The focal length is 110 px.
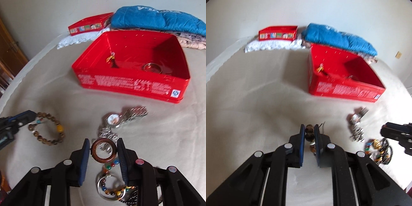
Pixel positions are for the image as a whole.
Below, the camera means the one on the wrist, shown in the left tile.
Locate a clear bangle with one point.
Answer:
[153,68]

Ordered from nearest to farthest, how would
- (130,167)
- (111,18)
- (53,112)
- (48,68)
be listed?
(130,167)
(53,112)
(48,68)
(111,18)

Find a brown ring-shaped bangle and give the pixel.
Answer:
(104, 150)

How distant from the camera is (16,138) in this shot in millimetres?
249

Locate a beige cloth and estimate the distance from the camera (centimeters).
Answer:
[193, 143], 13.9 centimeters

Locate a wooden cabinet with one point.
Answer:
[4, 39]

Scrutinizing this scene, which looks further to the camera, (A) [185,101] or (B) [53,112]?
(B) [53,112]

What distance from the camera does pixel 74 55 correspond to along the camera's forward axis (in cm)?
42.5

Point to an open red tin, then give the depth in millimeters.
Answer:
[132, 91], 223 millimeters

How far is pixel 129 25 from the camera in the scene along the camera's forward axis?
15.19 inches

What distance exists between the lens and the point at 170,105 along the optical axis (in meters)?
0.20

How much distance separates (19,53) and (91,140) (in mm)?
1581

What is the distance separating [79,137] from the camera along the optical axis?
0.21 meters

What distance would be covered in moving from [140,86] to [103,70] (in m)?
0.08

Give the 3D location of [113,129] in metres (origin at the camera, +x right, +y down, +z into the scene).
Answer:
(0.019, 0.049, 0.199)

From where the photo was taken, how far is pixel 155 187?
0.149 feet

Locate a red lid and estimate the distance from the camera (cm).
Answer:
(89,24), 48.6 cm

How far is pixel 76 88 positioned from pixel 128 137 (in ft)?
0.61

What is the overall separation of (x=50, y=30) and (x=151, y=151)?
1.19 metres

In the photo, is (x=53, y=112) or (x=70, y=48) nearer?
(x=53, y=112)

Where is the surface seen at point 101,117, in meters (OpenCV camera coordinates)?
(-0.003, 0.029, 0.220)

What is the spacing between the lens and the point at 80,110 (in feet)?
0.80

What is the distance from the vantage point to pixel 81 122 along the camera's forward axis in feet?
0.73
